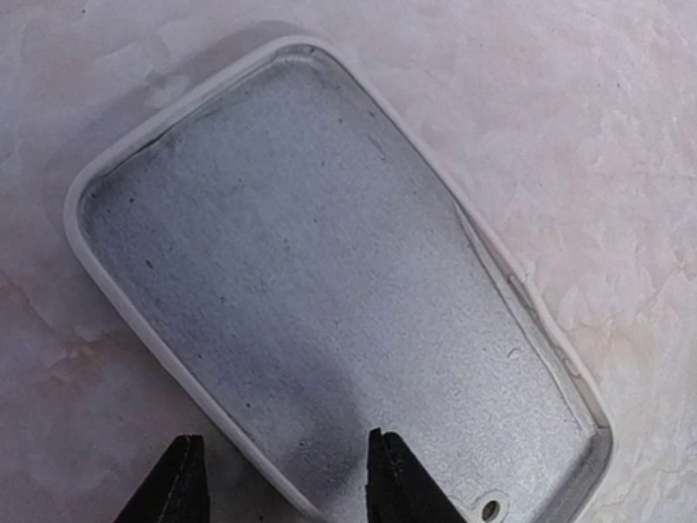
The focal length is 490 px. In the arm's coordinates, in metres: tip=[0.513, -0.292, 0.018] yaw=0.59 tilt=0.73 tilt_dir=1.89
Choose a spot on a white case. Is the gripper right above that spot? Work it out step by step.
White case: pixel (322, 309)
Where the gripper would land: (282, 450)
Gap right in the picture: about 0.010 m
Gap up in the picture: about 0.032 m
Picture right, in the arm's axes = (cos(yaw), sin(yaw)) = (cos(0.59), sin(0.59)) = (0.831, 0.556)
Picture up, in the arm's axes = (-sin(yaw), cos(yaw)) = (-0.556, 0.831)
Move = gap right * picture right + gap up * picture up = 0.010 * (0.831, 0.556) + 0.032 * (-0.556, 0.831) = (-0.009, 0.032) m
Target = tip + move = (0.513, -0.292) + (-0.009, 0.032) = (0.504, -0.260) m
Length of the move = sqrt((-0.009)^2 + 0.032^2) = 0.033 m
Lined up (within 0.02 m)? 0.033 >= 0.02, so no
